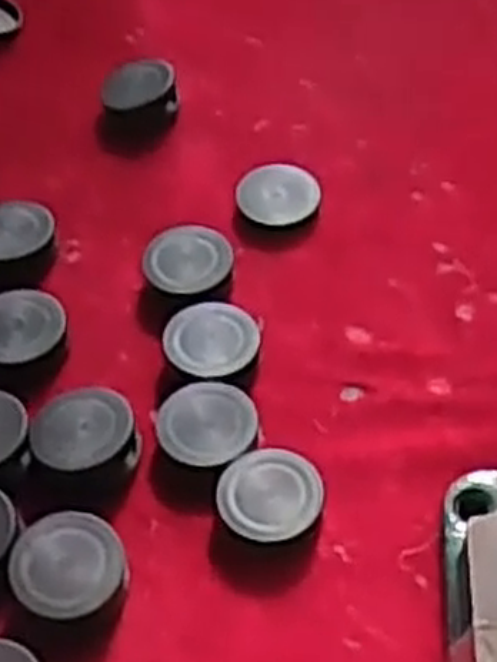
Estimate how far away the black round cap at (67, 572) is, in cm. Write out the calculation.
Endpoints: (7, 567), (128, 567)
Real size ≈ 3.6 cm
Size in pixels = 128 - 7 = 121 px
Focal length ≈ 1110 px
Distance from the camera = focal length · real size / size in pixels = 1110 · 3.6 / 121 = 33.0 cm
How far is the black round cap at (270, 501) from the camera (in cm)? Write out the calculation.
Endpoints: (214, 496), (325, 496)
Real size ≈ 3.5 cm
Size in pixels = 325 - 214 = 111 px
Distance from the camera = focal length · real size / size in pixels = 1110 · 3.5 / 111 = 35.0 cm
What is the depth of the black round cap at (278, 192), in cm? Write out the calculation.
Endpoints: (234, 196), (322, 196)
Real size ≈ 3.5 cm
Size in pixels = 322 - 234 = 88 px
Distance from the camera = focal length · real size / size in pixels = 1110 · 3.5 / 88 = 44.1 cm
